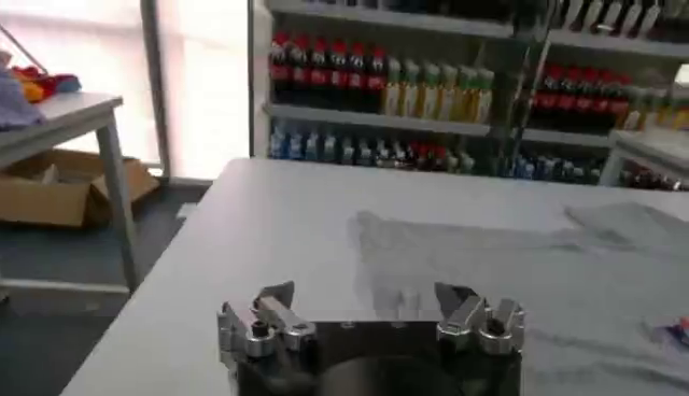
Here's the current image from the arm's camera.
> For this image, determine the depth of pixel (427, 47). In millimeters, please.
That's 1592 mm.
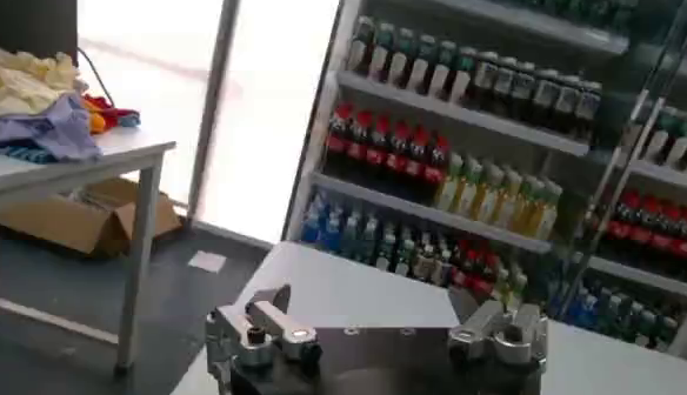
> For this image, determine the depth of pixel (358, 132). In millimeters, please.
That's 1363 mm.
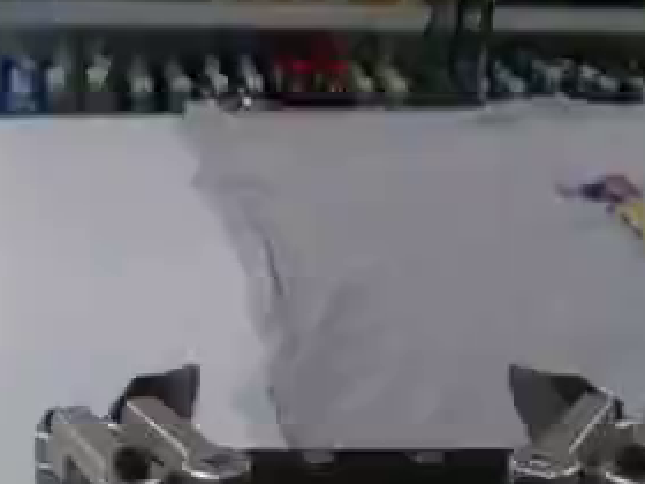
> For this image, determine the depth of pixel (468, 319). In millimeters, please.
That's 417 mm.
